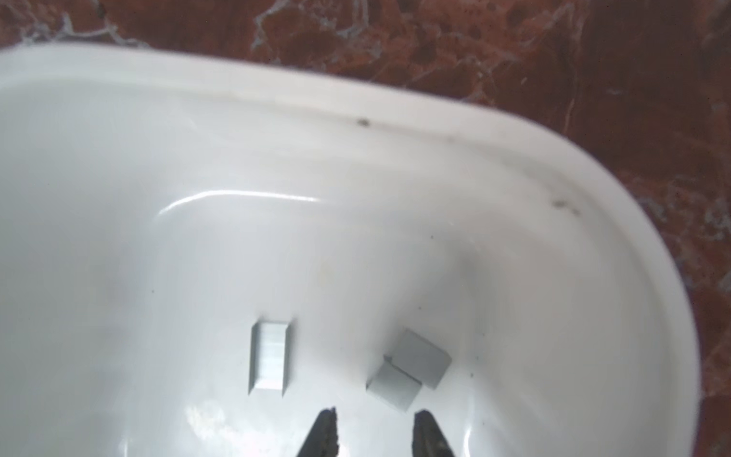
| the staple strip at pixel (270, 363) camera range | 11.8 cm |
| camera range to the spot at (596, 14) | 12.3 cm |
| est. distance the staple strip at pixel (270, 363) to the spot at (706, 39) | 19.9 cm |
| lens-to-spot at (349, 408) distance | 12.0 cm |
| the spot at (711, 232) distance from lens | 12.5 cm |
| lens-to-spot at (148, 233) distance | 11.5 cm |
| 3D distance between the spot at (499, 289) and the spot at (148, 233) | 12.6 cm |
